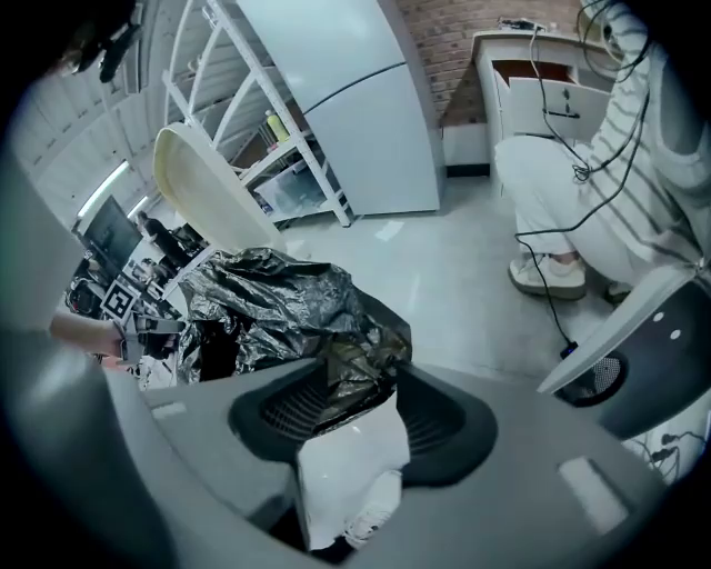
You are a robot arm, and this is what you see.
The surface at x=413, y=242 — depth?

It's roughly 76 cm from the lens.

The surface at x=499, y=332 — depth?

40 cm, roughly.

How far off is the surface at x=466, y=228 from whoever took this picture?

68 cm or so.

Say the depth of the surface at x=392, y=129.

The depth is 54 cm.

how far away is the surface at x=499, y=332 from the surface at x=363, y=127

Looks like 93 cm.

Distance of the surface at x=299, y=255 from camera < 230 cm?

yep

